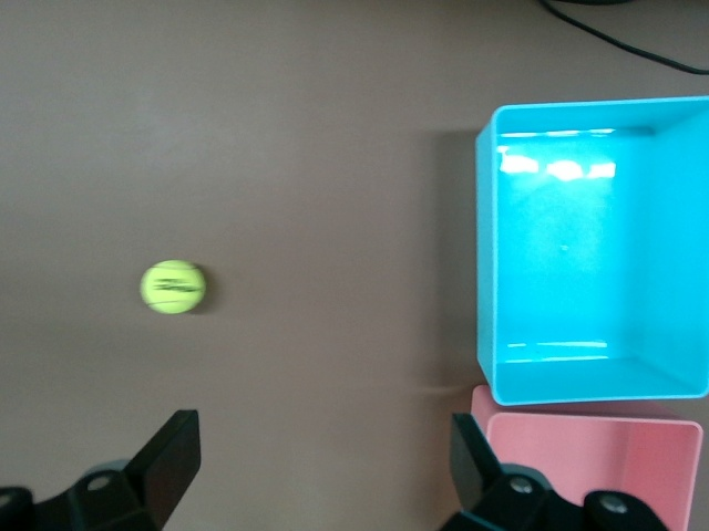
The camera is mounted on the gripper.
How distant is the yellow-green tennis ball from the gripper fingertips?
414 mm
